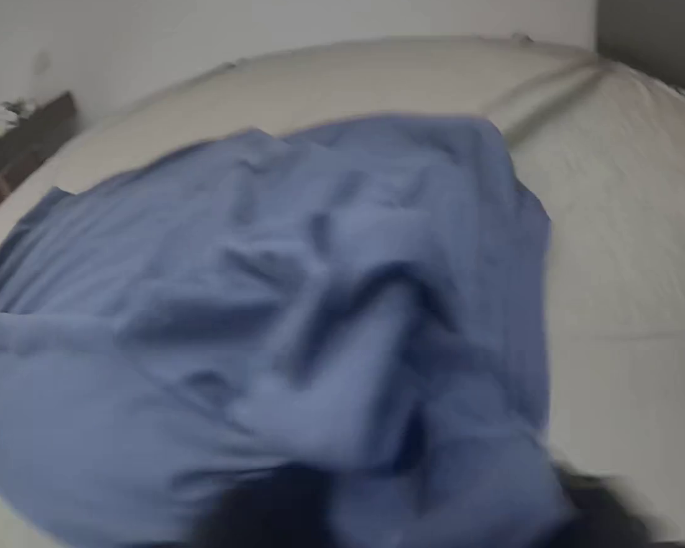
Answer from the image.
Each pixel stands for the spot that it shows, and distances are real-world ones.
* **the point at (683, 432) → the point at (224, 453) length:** 170 millimeters
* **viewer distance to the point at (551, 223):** 172 millimeters
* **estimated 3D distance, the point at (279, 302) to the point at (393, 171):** 113 millimeters
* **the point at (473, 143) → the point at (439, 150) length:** 23 millimeters
